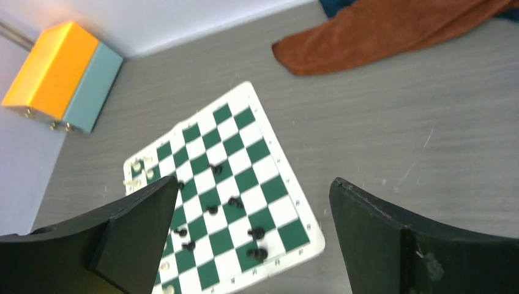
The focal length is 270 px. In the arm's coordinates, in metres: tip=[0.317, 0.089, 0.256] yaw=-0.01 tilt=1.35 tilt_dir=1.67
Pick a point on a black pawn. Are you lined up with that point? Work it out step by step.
Black pawn: pixel (258, 253)
Going straight down, the gripper lands at: (333, 237)
Error right in the picture ~ -0.107 m
Error up in the picture ~ -0.016 m
Picture right, in the arm's axes = (cos(yaw), sin(yaw)) = (cos(-0.01), sin(-0.01)) = (1.000, -0.010)
Picture up, in the arm's axes = (-sin(yaw), cos(yaw)) = (0.010, 1.000)
Move = error right * picture right + error up * picture up = -0.107 * (1.000, -0.010) + (-0.016) * (0.010, 1.000) = (-0.107, -0.015) m
Goal = tip + move = (0.317, 0.089) + (-0.107, -0.015) = (0.210, 0.074) m
Length of the move = sqrt((-0.107)**2 + (-0.015)**2) = 0.108 m
Lined up (within 0.02 m)? 0.108 >= 0.02, so no
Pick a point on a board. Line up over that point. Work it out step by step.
Board: pixel (224, 138)
Going straight down, the gripper lands at: (333, 237)
Error right in the picture ~ -0.174 m
Error up in the picture ~ 0.187 m
Picture right, in the arm's axes = (cos(yaw), sin(yaw)) = (cos(-0.01), sin(-0.01)) = (1.000, -0.010)
Picture up, in the arm's axes = (-sin(yaw), cos(yaw)) = (0.010, 1.000)
Move = error right * picture right + error up * picture up = -0.174 * (1.000, -0.010) + 0.187 * (0.010, 1.000) = (-0.172, 0.189) m
Goal = tip + move = (0.317, 0.089) + (-0.172, 0.189) = (0.145, 0.278) m
Length of the move = sqrt((-0.172)**2 + 0.189**2) = 0.256 m
Lined up before moving (within 0.02 m)? 0.256 >= 0.02, so no
